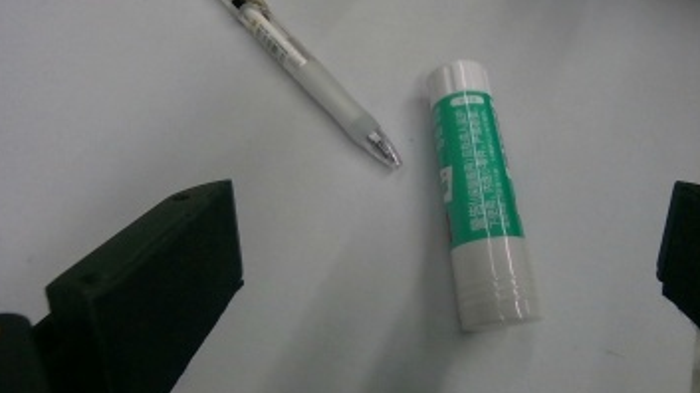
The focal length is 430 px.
- Give your best guess for how wide the green-and-white glue stick near (480, 197) is. Answer in mm. Tell me briefly.
- I'd put it at 23 mm.
